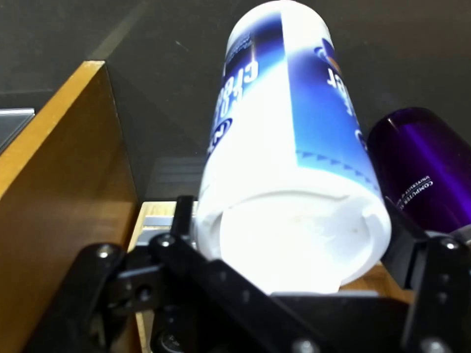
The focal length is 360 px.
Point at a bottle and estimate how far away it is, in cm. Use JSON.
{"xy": [291, 221], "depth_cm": 13.3}
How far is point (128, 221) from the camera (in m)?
0.38
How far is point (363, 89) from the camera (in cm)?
31.7
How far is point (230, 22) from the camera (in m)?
0.29
